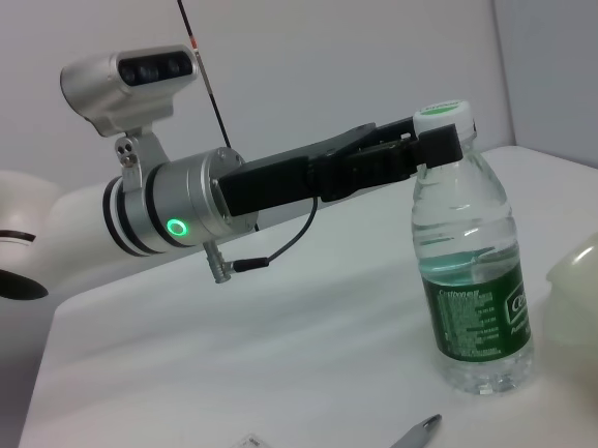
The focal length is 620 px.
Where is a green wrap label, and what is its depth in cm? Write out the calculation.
Position in the image: (479, 320)
Opposite edges: (433, 323), (527, 308)
Size in the image = sqrt((527 - 433)**2 + (323 - 308)**2) = 95 px
Real size ~ 5.6 cm
Depth = focal length * real size / size in the image = 620 * 5.6 / 95 = 36.5 cm
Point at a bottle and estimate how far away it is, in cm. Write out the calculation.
Position in the image: (462, 225)
Opposite edges: (438, 104), (496, 392)
Size in the image = sqrt((496 - 438)**2 + (392 - 104)**2) = 294 px
Real size ~ 17.9 cm
Depth = focal length * real size / size in the image = 620 * 17.9 / 294 = 37.7 cm
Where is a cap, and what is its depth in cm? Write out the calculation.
Position in the image: (442, 114)
Opposite edges: (413, 121), (473, 121)
Size in the image = 473 - 413 = 60 px
Real size ~ 3.2 cm
Depth = focal length * real size / size in the image = 620 * 3.2 / 60 = 33.1 cm
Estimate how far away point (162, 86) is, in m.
0.377
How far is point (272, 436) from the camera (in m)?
0.409
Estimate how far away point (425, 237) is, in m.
0.363
